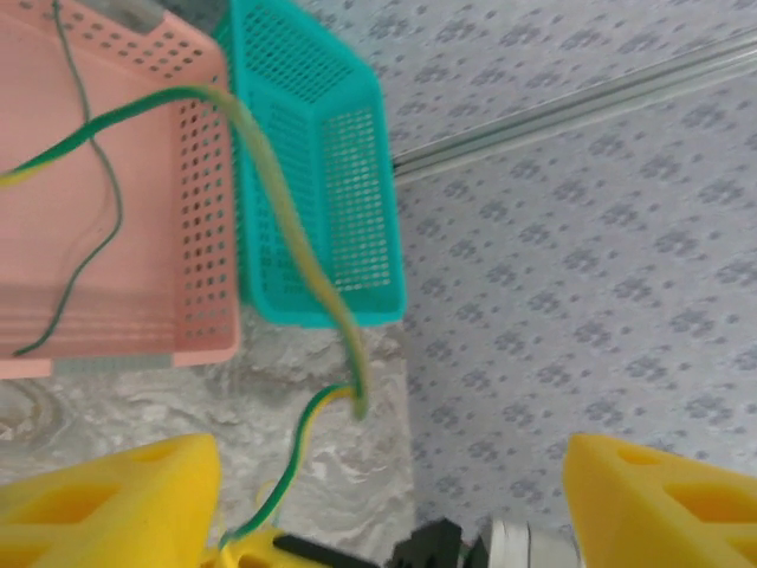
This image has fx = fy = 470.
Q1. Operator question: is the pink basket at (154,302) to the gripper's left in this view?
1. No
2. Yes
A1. 2

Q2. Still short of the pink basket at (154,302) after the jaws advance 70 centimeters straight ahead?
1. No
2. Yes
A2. 1

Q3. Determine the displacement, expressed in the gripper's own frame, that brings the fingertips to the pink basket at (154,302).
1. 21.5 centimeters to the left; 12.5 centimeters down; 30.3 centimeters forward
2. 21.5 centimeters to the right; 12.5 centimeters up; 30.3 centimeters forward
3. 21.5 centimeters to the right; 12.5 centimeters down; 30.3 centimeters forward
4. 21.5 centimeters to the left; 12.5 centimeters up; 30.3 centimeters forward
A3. 1

